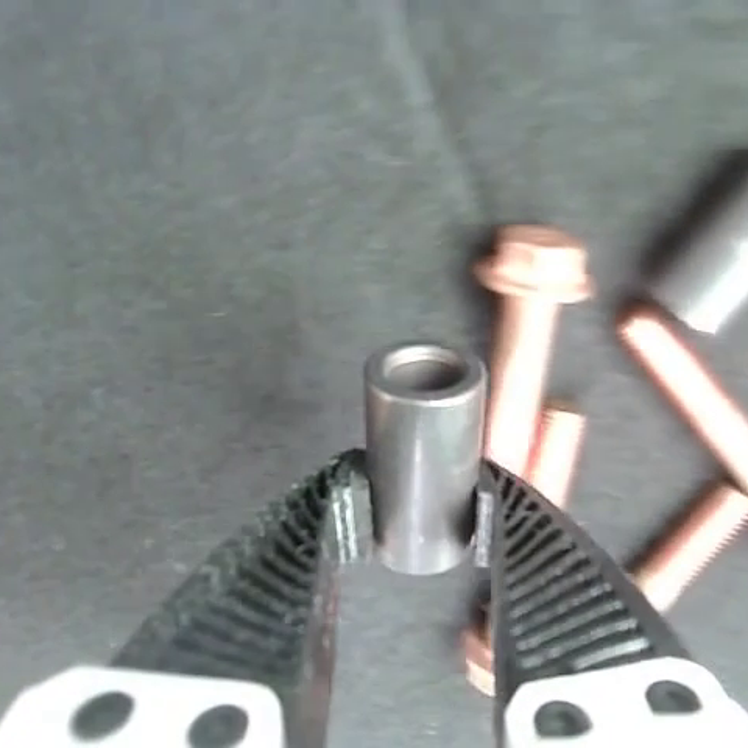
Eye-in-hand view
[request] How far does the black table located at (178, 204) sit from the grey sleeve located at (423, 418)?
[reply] Around 7.8 centimetres.
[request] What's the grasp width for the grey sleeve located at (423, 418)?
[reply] Around 1.9 centimetres.
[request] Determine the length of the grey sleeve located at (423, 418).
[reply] Around 4.1 centimetres.
